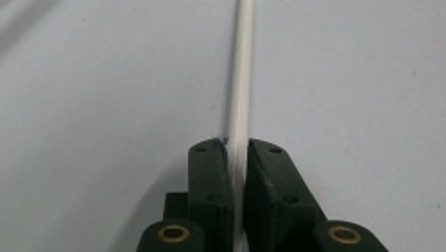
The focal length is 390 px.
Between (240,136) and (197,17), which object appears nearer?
(240,136)

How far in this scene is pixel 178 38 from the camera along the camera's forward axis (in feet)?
0.454

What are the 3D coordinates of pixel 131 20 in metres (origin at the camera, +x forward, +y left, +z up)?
(0.141, 0.033, 0.038)

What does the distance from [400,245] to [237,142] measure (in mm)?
54

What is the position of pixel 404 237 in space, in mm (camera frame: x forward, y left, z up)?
(111, -51, -31)

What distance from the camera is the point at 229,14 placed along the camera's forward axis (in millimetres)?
144

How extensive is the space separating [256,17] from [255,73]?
0.025 meters

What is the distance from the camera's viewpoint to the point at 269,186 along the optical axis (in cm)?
8.1

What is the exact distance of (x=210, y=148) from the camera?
9.5cm

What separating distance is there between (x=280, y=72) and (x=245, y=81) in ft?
0.041

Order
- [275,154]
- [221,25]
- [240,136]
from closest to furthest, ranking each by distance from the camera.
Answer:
[275,154], [240,136], [221,25]

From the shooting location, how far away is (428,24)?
0.147m

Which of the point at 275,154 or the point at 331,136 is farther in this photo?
the point at 331,136

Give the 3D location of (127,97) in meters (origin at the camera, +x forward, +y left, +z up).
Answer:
(0.126, 0.031, 0.009)

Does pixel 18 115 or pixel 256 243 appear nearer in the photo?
pixel 256 243

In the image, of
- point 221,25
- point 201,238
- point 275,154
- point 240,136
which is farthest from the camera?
point 221,25

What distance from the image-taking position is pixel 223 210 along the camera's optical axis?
7.5 centimetres

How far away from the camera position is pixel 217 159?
9.1cm

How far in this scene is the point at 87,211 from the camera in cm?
10.9

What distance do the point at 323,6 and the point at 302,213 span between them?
0.098m

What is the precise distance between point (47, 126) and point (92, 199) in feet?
0.096

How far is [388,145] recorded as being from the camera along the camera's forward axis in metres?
0.124

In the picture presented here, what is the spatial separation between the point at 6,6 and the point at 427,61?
152mm
